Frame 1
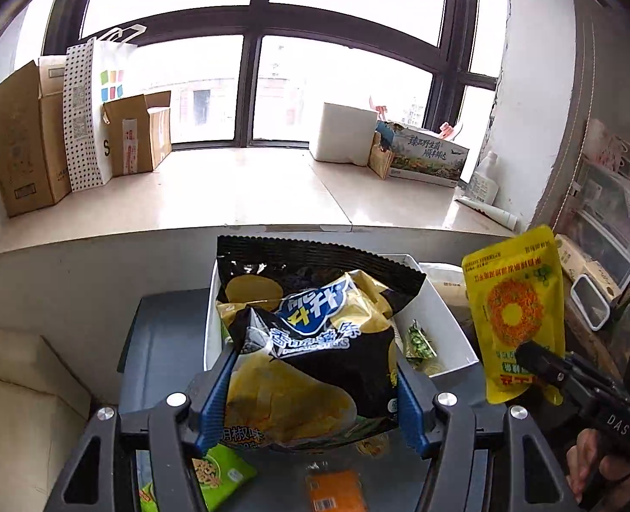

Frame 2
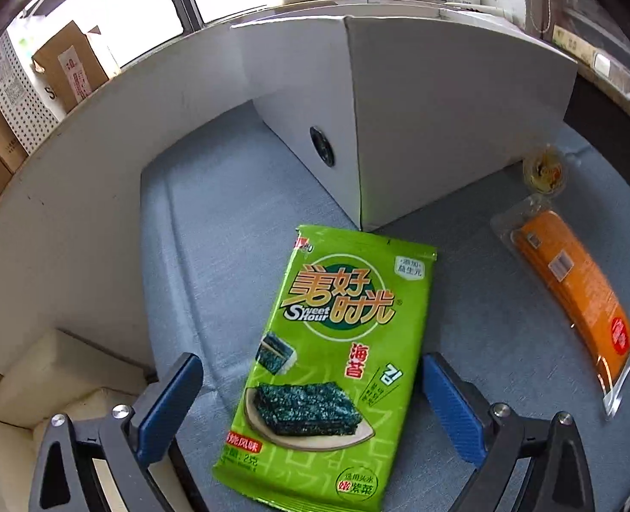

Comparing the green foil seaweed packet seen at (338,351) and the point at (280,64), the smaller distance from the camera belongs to the green foil seaweed packet seen at (338,351).
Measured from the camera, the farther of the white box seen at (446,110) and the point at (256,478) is the white box seen at (446,110).
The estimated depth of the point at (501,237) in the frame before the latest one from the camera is 54.9 cm.
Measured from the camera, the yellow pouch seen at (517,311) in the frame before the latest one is 13.9 cm away.
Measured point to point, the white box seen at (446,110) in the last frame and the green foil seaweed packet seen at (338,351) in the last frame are 12.5 cm apart.
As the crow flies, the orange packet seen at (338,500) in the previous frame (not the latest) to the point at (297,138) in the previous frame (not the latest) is 97.6 cm.
